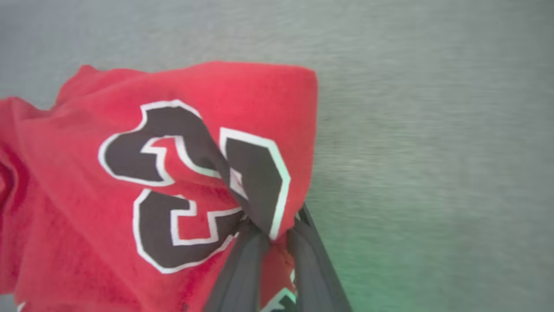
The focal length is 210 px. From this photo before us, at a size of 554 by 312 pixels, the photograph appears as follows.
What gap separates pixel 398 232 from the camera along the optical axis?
0.110 m

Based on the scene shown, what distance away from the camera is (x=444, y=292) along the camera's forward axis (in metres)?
0.102

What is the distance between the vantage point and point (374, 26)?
0.452 feet

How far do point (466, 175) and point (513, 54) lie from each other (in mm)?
83

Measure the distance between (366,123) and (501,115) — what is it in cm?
7.2

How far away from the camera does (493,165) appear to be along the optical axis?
108 mm

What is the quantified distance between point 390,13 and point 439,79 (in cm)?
5.6

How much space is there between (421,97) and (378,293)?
11.1 cm

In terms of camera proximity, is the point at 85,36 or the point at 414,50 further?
the point at 85,36

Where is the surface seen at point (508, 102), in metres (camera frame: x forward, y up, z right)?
(0.113, 0.038, 0.129)

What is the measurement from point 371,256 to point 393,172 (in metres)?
0.046

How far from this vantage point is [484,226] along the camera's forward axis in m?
0.104

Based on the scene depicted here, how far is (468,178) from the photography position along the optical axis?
4.29 inches

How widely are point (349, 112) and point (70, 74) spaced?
23.8cm

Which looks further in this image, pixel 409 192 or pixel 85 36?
pixel 85 36

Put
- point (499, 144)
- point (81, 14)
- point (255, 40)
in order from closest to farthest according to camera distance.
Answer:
point (499, 144)
point (255, 40)
point (81, 14)

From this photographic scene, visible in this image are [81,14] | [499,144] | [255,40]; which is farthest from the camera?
[81,14]

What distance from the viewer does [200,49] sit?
157 mm

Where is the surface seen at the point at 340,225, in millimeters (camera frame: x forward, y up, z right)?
(115, -29, 34)

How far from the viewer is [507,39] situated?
0.121 meters

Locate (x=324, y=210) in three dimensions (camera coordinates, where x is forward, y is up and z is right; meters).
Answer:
(0.118, -0.022, 0.026)

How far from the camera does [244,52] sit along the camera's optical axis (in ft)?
0.488

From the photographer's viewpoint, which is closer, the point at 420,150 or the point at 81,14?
the point at 420,150
